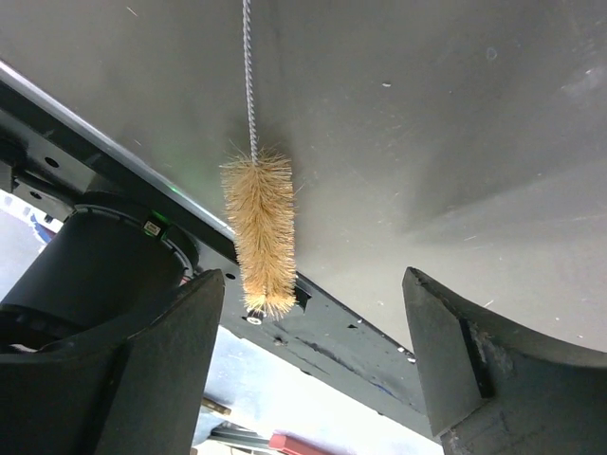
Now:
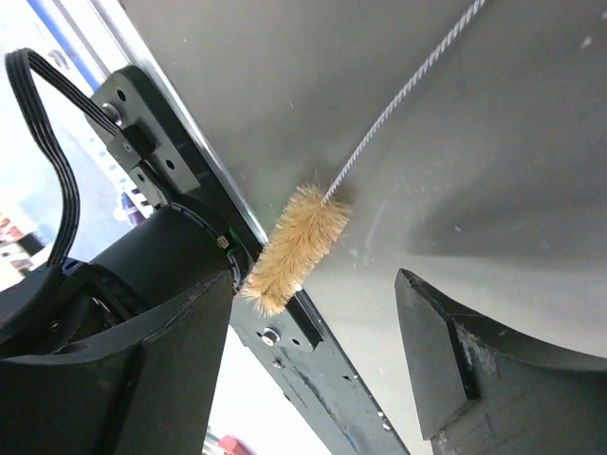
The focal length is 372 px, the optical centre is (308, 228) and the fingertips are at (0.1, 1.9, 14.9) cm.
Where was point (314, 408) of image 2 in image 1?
[336, 371]
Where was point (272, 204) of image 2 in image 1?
[189, 164]
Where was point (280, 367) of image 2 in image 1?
[283, 344]
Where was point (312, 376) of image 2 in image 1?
[319, 340]
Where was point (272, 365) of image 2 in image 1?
[274, 345]
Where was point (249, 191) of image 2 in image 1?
[154, 158]
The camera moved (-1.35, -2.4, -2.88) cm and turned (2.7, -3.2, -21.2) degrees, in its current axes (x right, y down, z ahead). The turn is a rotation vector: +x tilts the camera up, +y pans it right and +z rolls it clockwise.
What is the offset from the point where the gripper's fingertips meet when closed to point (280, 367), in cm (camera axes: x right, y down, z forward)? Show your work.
Same point in image 1: (283, 344)
Lens distortion: small
Without the rotation = (283, 344) rotated by (-2.7, 3.2, 21.2) degrees = (259, 349)
Shift in x = 259 - 280 = -21 px
Pixels from centre = 259 - 308 = -49 px
Depth = (focal length × move right - pixels from centre × move ahead) / shift = (372 × (-1.35) - (-49) × (-2.88)) / (-21) = (-502.2 - 141.12) / (-21) = -643.32 / (-21) = 30.6 cm
Right of the camera = (x - centre x) × depth / focal length = (280 - 308) × 30.6 / 372 = -2.3 cm
Down from the camera = (y - centre y) × depth / focal length = (367 - 228) × 30.6 / 372 = 11.4 cm
From the fingertips = (right, down, depth) - fingertips = (-2.3, 11.4, 30.6) - (0.1, 1.9, 14.9) = (-2.4, 9.5, 15.7) cm
Would closing now pinch that exact spot? no
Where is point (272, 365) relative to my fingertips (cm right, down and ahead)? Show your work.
Same point in image 1: (274, 345)
Lens distortion: small
Without the rotation = (274, 345) rotated by (-2.7, 3.2, 21.2) degrees = (251, 347)
Shift in x = 251 - 272 = -21 px
Pixels from centre = 251 - 308 = -57 px
Depth = (focal length × move right - pixels from centre × move ahead) / shift = (372 × (-1.35) - (-57) × (-2.88)) / (-21) = (-502.2 - 164.16) / (-21) = -666.36 / (-21) = 31.7 cm
Right of the camera = (x - centre x) × depth / focal length = (272 - 308) × 31.7 / 372 = -3.1 cm
Down from the camera = (y - centre y) × depth / focal length = (365 - 228) × 31.7 / 372 = 11.7 cm
From the fingertips = (right, down, depth) - fingertips = (-3.1, 11.7, 31.7) - (0.1, 1.9, 14.9) = (-3.2, 9.8, 16.8) cm
Would closing now pinch that exact spot? no
